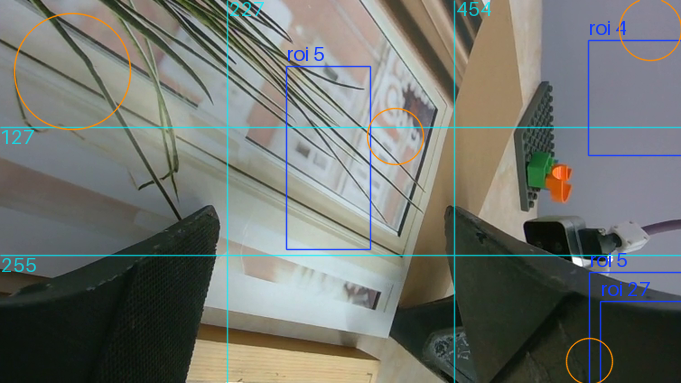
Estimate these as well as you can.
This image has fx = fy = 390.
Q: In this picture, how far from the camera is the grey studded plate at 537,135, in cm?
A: 50.4 centimeters.
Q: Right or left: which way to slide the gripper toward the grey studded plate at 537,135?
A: Right.
